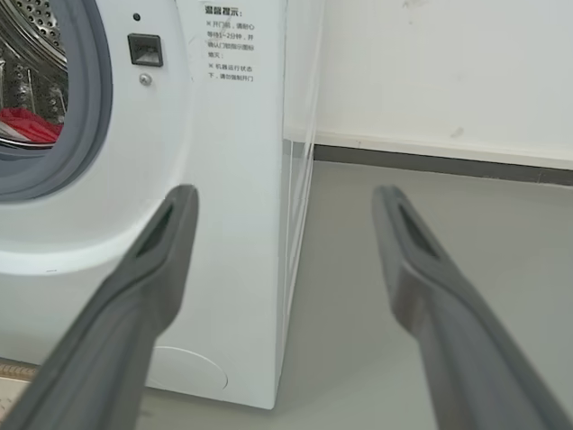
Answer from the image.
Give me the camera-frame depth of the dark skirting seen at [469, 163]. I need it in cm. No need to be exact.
Maybe 96 cm.
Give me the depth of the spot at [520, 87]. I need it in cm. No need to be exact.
Maybe 84 cm.
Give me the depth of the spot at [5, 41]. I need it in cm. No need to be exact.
Maybe 69 cm.
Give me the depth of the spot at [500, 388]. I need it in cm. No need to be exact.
Maybe 7 cm.
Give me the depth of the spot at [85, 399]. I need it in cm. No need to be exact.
Maybe 6 cm.
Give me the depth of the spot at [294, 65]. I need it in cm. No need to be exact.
Maybe 30 cm.
